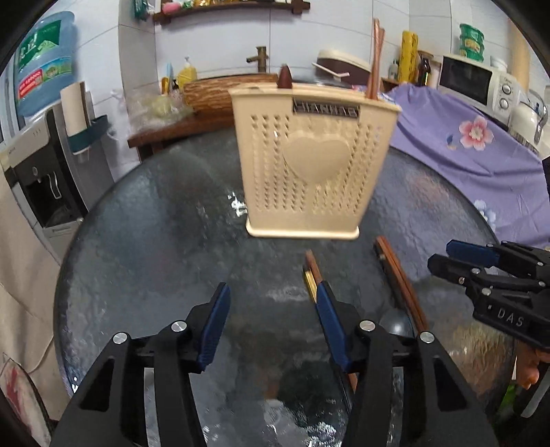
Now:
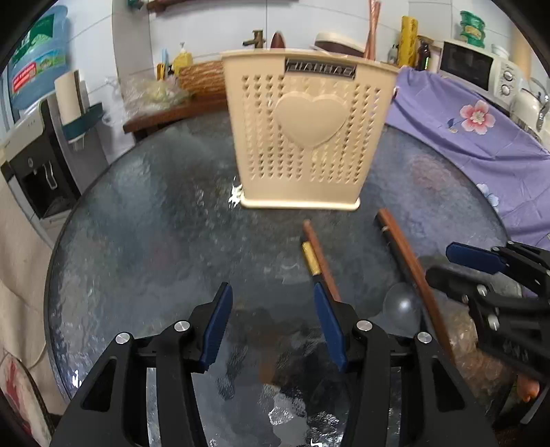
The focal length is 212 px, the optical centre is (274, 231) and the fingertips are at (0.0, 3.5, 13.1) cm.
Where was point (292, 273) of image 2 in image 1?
[295, 298]
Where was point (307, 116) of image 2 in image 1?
[311, 154]
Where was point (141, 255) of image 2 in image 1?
[144, 267]
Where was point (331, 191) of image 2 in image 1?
[332, 222]
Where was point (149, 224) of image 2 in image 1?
[153, 239]
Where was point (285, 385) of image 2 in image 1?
[289, 400]
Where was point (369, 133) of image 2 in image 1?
[369, 169]
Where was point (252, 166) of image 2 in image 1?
[258, 199]
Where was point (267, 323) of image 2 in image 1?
[269, 342]
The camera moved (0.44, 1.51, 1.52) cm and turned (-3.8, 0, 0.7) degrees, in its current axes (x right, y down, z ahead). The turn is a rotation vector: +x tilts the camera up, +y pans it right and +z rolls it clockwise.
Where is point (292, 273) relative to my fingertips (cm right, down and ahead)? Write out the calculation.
Match in image 1: (295, 298)
Lens distortion: too large to triangulate
Estimated depth ≈ 17.4 cm
Right of the camera = (x − centre x) × depth ÷ focal length = (292 − 274) × 17.4 ÷ 212 = 1.5 cm
Down from the camera = (y − centre y) × depth ÷ focal length = (273 − 231) × 17.4 ÷ 212 = 3.4 cm
From the fingertips = (right, down, depth) − fingertips = (1.5, 3.4, 17.4) − (0.0, 3.5, 13.1) = (1.5, -0.1, 4.3) cm
Is that point where the fingertips would close? no
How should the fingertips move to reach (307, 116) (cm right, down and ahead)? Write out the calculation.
Match in image 1: (311, 154)
Lens distortion: too large to triangulate
Estimated depth ≈ 14.7 cm
Right of the camera ≈ 2.5 cm
Down from the camera ≈ -9.0 cm
From the fingertips = (right, down, depth) − fingertips = (2.5, -9.0, 14.7) − (0.0, 3.5, 13.1) = (2.5, -12.5, 1.6) cm
Is that point where the fingertips would close? no
